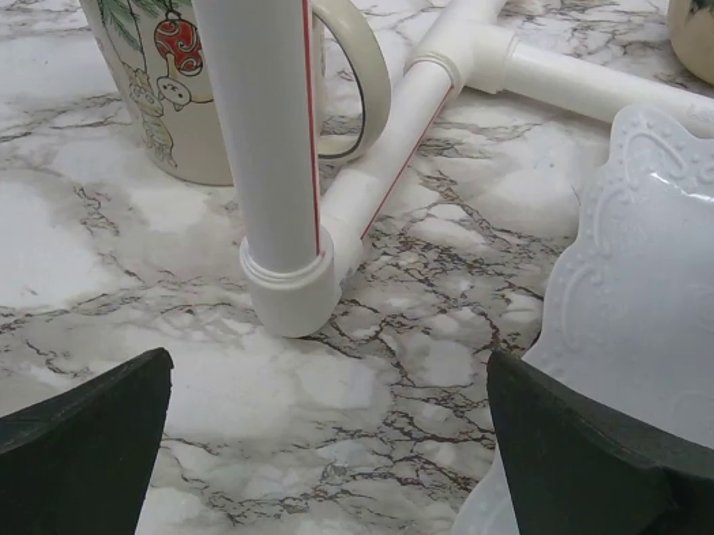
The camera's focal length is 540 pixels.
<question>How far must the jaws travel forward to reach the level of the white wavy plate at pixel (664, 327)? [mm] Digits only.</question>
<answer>55</answer>
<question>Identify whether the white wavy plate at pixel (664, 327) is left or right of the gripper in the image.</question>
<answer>right</answer>
